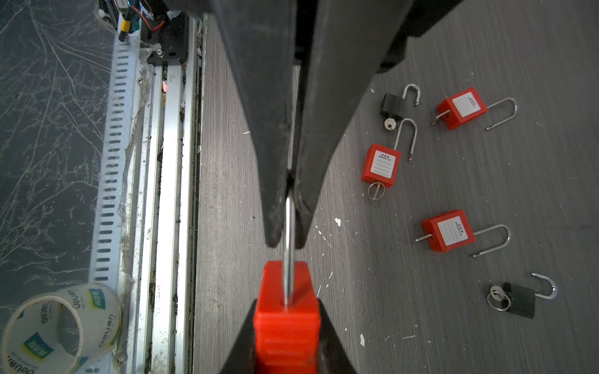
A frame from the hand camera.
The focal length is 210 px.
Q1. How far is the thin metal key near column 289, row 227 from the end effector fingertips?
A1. 4.4 cm.

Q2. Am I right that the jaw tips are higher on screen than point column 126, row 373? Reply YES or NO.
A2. YES.

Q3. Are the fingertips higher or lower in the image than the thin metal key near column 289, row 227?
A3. Lower.

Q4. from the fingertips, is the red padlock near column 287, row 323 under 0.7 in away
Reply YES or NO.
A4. NO.

